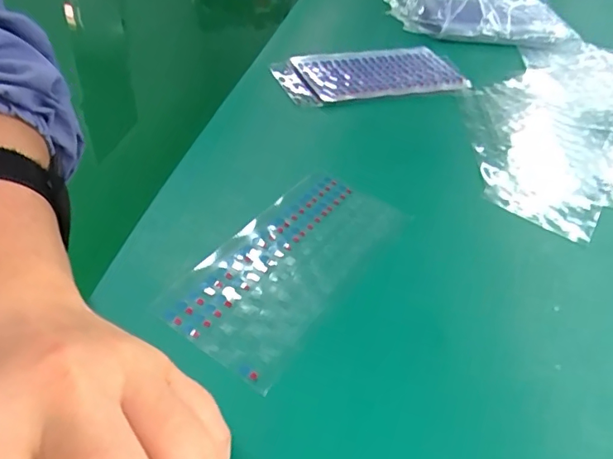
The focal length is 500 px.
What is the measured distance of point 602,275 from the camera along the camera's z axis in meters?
0.259

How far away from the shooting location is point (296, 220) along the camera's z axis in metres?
0.259

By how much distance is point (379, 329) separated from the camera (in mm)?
219

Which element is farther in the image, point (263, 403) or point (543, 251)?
point (543, 251)

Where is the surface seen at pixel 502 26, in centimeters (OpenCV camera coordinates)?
(18.3, -18.8, 46.3)

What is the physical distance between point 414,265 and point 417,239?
0.063 feet

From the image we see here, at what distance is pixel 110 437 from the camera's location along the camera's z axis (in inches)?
4.70

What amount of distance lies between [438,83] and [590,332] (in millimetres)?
227

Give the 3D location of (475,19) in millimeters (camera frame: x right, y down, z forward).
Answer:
(157, -195, 463)

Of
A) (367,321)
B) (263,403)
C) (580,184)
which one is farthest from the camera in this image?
(580,184)

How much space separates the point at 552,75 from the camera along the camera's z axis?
430 mm

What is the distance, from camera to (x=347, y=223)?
0.870ft

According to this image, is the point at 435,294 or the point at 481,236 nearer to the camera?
the point at 435,294

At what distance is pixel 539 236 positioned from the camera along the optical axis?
0.915ft

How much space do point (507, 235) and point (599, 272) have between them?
0.050m

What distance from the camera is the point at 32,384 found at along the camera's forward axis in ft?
0.395

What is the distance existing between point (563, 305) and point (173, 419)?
0.644ft

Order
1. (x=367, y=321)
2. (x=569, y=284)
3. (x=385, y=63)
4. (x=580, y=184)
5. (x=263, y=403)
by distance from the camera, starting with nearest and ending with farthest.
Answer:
(x=263, y=403) → (x=367, y=321) → (x=569, y=284) → (x=580, y=184) → (x=385, y=63)

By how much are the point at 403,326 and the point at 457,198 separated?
0.330 feet

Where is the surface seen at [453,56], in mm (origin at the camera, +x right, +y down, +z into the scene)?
(136, -159, 458)

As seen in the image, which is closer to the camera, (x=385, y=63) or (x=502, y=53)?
(x=385, y=63)

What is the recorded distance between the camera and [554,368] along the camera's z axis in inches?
8.34

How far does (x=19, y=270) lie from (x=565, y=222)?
0.277 metres
